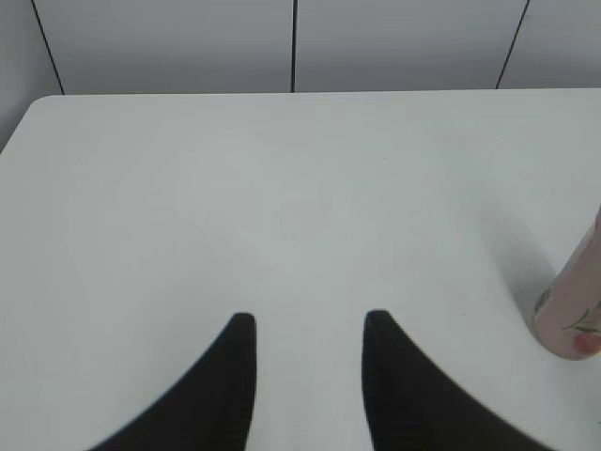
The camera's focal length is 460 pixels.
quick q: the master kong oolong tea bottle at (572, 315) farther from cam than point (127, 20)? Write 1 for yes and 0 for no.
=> 0
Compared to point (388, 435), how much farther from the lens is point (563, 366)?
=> Approximately 31.7 centimeters
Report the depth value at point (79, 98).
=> Approximately 67.1 centimeters
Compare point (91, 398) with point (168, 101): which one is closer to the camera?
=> Point (91, 398)
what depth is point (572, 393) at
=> Approximately 39.6 centimeters
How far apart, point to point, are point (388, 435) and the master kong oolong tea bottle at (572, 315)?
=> Approximately 36.1 centimeters
